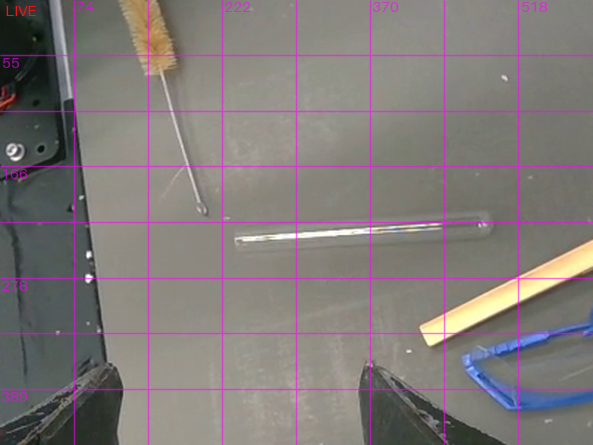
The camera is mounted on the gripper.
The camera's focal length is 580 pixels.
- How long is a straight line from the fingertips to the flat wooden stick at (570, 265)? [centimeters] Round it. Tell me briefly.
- approx 22cm
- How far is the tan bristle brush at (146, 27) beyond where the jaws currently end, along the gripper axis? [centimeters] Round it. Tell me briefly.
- 33cm.
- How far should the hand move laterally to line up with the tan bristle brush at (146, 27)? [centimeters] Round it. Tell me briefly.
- 7cm to the left.
